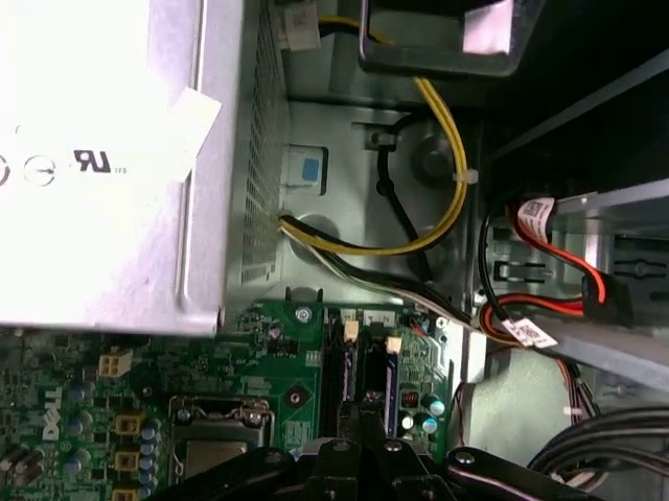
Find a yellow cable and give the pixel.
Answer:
(458, 200)

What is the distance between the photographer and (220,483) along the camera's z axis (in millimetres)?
87

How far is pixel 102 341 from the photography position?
208 mm

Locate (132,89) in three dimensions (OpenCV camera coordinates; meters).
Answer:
(-0.035, -0.029, 0.071)

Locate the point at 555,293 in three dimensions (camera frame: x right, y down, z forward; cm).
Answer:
(12.3, 2.1, 22.8)

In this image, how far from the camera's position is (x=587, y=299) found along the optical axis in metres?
0.15

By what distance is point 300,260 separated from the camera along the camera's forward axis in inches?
8.84

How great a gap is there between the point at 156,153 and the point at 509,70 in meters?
0.07

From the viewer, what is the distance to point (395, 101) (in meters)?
0.22

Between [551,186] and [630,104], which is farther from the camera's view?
[551,186]

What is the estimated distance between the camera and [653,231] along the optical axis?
0.20 m

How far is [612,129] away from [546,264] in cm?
10.6

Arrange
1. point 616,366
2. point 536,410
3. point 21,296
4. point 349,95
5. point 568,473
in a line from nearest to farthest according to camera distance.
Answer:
point 21,296
point 616,366
point 568,473
point 349,95
point 536,410

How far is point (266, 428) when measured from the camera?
0.21 metres

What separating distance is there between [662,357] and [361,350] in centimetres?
12.5

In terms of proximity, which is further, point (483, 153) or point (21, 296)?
point (483, 153)

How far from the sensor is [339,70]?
0.600 feet

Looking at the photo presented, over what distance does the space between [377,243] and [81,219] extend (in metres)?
0.17
